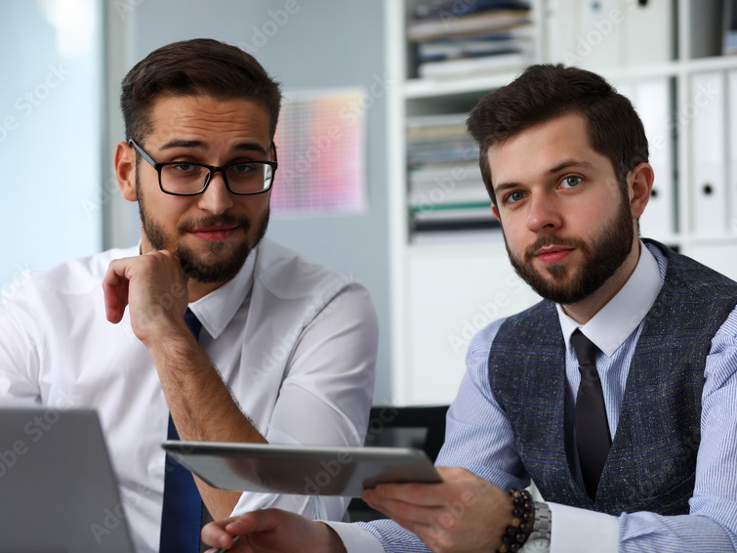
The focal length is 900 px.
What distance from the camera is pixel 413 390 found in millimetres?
2636

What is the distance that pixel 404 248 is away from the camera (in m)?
2.64

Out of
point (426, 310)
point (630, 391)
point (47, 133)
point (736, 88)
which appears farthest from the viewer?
point (47, 133)

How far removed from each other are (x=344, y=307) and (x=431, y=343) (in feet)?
3.57

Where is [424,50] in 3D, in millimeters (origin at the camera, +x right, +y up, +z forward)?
(163, 661, 2619)

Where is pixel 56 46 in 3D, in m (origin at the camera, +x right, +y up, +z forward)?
(-1.10, 0.81, 3.18)

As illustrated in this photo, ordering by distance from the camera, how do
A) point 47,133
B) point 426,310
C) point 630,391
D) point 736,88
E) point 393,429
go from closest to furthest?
1. point 630,391
2. point 393,429
3. point 736,88
4. point 426,310
5. point 47,133

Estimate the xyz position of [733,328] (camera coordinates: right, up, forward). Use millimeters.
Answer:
(501, -72, 1216)

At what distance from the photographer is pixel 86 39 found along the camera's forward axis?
3289 millimetres

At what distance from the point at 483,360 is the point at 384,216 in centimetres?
186

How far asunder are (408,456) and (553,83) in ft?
2.65

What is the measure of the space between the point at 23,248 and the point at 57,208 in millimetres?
203

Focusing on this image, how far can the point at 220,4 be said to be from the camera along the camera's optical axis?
11.3 ft

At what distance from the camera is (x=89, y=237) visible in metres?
3.34

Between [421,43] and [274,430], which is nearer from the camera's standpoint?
[274,430]

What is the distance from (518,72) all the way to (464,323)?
0.72 metres

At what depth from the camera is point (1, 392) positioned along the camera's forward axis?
4.97 feet

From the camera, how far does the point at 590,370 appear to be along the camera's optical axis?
136 centimetres

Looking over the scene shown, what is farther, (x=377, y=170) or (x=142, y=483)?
(x=377, y=170)

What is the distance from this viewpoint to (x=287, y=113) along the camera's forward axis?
11.3 ft

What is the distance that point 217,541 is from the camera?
1032 mm

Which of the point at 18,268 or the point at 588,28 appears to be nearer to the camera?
the point at 588,28

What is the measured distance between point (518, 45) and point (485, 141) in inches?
45.3
